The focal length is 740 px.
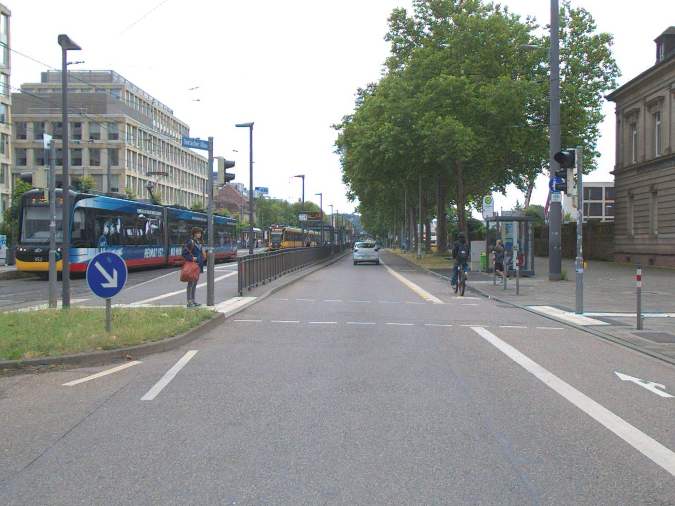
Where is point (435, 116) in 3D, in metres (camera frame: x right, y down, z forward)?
(6.61, -8.74, 49.68)

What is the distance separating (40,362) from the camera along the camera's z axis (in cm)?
855

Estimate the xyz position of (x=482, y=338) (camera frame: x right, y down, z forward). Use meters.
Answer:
(2.31, 1.29, 11.79)

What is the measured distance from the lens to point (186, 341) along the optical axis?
1065cm

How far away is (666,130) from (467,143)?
1043 cm

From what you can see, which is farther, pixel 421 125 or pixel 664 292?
pixel 421 125

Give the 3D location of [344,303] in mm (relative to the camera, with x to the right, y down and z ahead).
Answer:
(163, 1157, 17853)

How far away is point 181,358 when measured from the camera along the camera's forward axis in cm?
939

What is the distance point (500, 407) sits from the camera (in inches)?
273

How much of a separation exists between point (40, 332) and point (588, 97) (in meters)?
44.4

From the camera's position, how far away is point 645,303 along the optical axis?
18.6 meters

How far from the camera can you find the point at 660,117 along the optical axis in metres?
37.5

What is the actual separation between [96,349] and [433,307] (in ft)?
31.2

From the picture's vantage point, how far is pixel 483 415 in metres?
6.64

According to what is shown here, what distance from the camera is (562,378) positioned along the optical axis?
8.39 metres

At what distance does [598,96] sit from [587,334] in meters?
40.4

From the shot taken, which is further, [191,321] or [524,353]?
[191,321]

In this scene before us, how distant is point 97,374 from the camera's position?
8546 millimetres

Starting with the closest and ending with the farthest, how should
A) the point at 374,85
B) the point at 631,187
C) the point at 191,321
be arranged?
the point at 191,321
the point at 631,187
the point at 374,85

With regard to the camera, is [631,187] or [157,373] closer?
[157,373]

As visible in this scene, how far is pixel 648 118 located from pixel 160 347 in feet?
118

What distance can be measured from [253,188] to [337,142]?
1333 inches

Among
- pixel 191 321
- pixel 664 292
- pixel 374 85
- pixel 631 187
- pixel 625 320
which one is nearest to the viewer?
pixel 191 321
